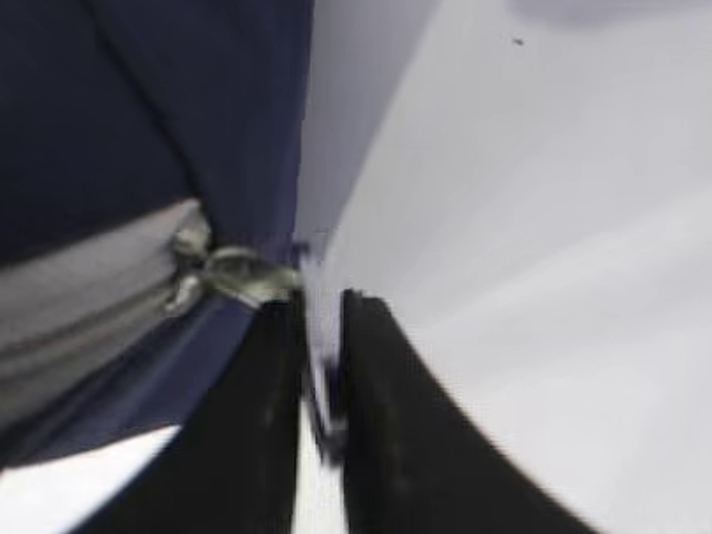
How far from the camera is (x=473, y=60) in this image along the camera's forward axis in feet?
0.63

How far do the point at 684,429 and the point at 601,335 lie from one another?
24mm

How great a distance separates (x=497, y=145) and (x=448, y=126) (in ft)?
0.04

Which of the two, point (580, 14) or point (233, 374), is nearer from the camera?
point (233, 374)

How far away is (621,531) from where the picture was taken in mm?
198

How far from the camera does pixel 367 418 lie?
9.0 centimetres

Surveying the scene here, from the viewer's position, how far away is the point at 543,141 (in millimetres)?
188

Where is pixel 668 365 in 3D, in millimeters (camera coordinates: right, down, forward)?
(65, 20, 187)

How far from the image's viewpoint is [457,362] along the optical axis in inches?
8.12

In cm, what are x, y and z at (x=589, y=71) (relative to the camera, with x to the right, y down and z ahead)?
(4.9, -4.1, 18.2)

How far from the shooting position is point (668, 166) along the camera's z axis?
0.18m

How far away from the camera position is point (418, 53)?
7.71 inches

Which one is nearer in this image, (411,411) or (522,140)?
(411,411)

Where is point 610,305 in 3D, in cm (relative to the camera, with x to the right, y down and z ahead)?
(5.4, 0.8, 19.0)

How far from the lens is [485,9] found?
0.616 ft

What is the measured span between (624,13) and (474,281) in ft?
0.22

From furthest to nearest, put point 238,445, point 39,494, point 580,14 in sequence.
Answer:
point 39,494, point 580,14, point 238,445

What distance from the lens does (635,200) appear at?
0.18m

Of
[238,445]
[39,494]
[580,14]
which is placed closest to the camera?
[238,445]

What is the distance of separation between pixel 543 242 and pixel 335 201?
0.167 ft

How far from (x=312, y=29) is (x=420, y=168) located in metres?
0.04
